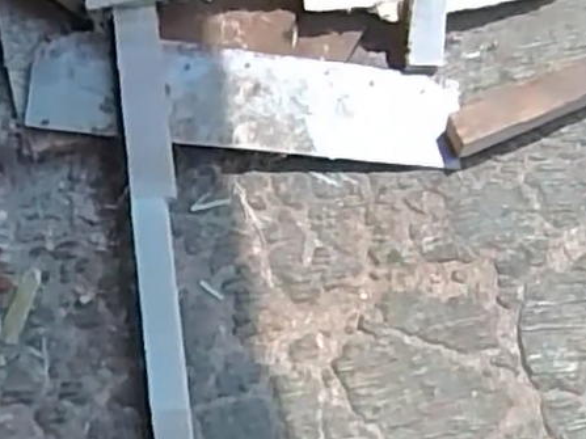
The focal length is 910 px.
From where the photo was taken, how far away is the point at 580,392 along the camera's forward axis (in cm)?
69.6

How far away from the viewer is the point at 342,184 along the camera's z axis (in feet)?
2.485

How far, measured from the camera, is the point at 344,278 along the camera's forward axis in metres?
0.742

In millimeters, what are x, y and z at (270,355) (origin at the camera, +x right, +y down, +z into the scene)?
(-16, 106, 728)

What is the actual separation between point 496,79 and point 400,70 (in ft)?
0.282

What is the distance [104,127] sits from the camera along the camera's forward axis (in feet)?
2.431

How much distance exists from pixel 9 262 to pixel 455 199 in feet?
1.184

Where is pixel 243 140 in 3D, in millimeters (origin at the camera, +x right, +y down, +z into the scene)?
(-39, -65, 747)

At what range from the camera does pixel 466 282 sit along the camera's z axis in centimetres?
73.0

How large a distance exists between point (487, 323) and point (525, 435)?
90 millimetres

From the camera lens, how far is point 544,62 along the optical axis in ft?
2.557

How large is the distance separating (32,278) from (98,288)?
52 millimetres

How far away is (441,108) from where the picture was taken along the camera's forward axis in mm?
771

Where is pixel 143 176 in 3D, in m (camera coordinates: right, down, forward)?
(-0.114, -0.034, 0.721)

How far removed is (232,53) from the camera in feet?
2.488

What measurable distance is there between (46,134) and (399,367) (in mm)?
335

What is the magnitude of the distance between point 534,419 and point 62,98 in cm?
44.8

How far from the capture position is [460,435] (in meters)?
0.697
